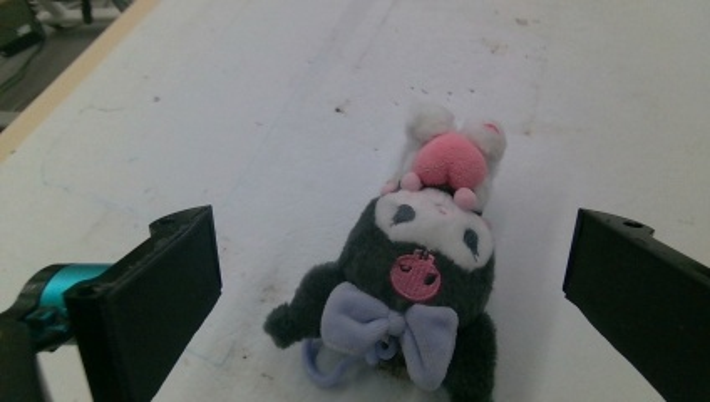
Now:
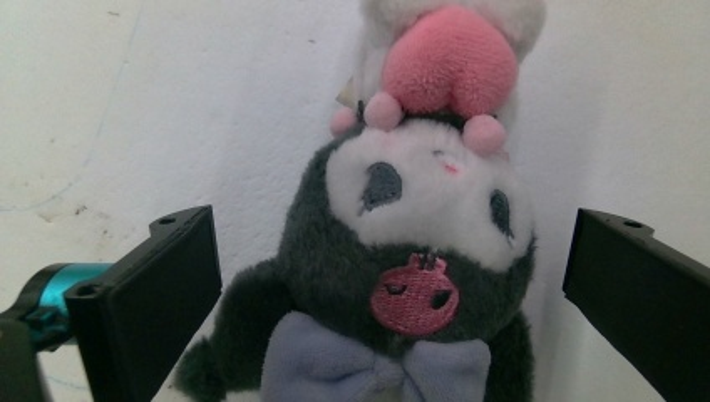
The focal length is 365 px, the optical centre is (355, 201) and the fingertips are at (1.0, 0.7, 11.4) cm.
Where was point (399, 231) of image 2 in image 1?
[410, 235]
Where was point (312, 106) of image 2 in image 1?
[371, 187]
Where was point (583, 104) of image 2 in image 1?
[551, 203]
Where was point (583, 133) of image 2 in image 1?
[550, 220]
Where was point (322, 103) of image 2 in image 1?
[377, 185]
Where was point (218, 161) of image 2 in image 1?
[305, 214]
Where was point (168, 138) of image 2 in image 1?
[276, 196]
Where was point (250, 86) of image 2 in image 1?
[333, 171]
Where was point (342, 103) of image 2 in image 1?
[389, 183]
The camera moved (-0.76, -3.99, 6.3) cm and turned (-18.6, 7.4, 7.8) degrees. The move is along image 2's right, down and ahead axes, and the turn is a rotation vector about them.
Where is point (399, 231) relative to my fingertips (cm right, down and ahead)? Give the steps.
In image 1: (410, 235)
Lens distortion: small
Without the rotation = (410, 235) rotated by (18.6, -7.4, -7.8) degrees = (359, 111)
Parallax in y = 111 - 231 = -120 px
Pixels from centre = 111 - 201 = -90 px
Depth = (focal length · move down - pixels from centre · move ahead) / parallax = (365 · (-3.99) - (-90) · 6.3) / (-120) = (-1456.35 - (-567)) / (-120) = -889.35 / (-120) = 7.4 cm
Right of the camera = (x - centre x) · depth / focal length = (399 - 355) · 7.4 / 365 = 0.9 cm
Down from the camera = (y - centre y) · depth / focal length = (231 - 201) · 7.4 / 365 = 0.6 cm
From the fingertips = (right, down, depth) - fingertips = (0.9, 0.6, 7.4) - (1.0, 0.7, 11.4) = (-0.1, -0.1, -4.0) cm
Between the fingers? maybe
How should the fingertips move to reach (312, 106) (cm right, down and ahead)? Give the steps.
In image 1: (371, 187)
Lens distortion: small
Without the rotation = (371, 187) rotated by (18.6, -7.4, -7.8) degrees = (312, 63)
Parallax in y = 63 - 106 = -43 px
Pixels from centre = 63 - 201 = -138 px
Depth = (focal length · move down - pixels from centre · move ahead) / parallax = (365 · (-3.99) - (-138) · 6.3) / (-43) = (-1456.35 - (-869.4)) / (-43) = -586.95 / (-43) = 13.7 cm
Right of the camera = (x - centre x) · depth / focal length = (312 - 355) · 13.7 / 365 = -1.6 cm
Down from the camera = (y - centre y) · depth / focal length = (106 - 201) · 13.7 / 365 = -3.6 cm
From the fingertips = (right, down, depth) - fingertips = (-1.6, -3.6, 13.7) - (1.0, 0.7, 11.4) = (-2.6, -4.3, 2.3) cm
Between the fingers? no
